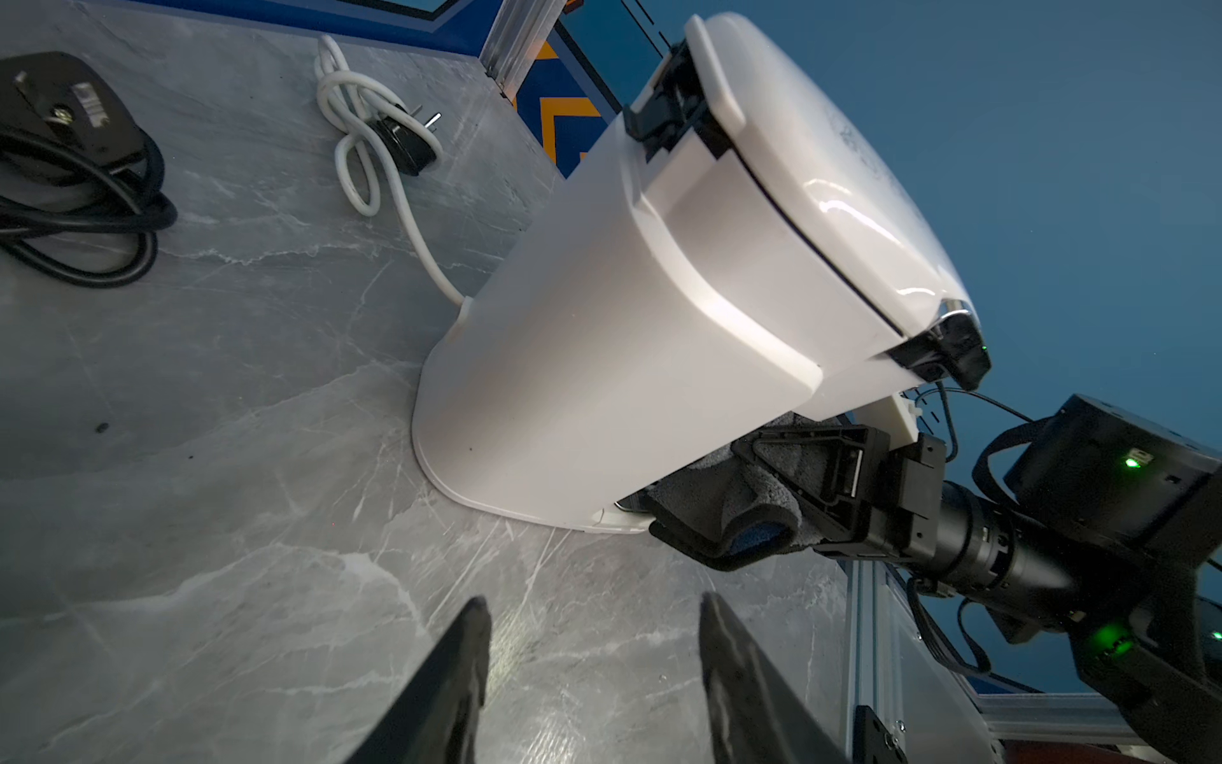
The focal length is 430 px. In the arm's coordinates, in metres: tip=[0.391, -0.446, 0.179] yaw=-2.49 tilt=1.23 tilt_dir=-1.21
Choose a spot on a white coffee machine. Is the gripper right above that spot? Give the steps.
White coffee machine: at (629, 344)
Spot straight below the gripper: (379, 675)
Error right in the picture: about 0.015 m
Error up in the picture: about 0.084 m
Picture right, in the arm's axes = (cos(yaw), sin(yaw)) = (cos(-2.49), sin(-2.49)) = (-0.795, -0.606)
Picture up, in the arm's axes = (-sin(yaw), cos(yaw)) = (0.606, -0.795)
Move = error right * picture right + error up * picture up = 0.015 * (-0.795, -0.606) + 0.084 * (0.606, -0.795) = (0.039, -0.076) m
Target = tip + move = (0.391, -0.446) + (0.039, -0.076) = (0.430, -0.522) m
Length of the move = sqrt(0.039^2 + (-0.076)^2) = 0.085 m
Lined up (within 0.02 m)? 0.085 >= 0.02, so no
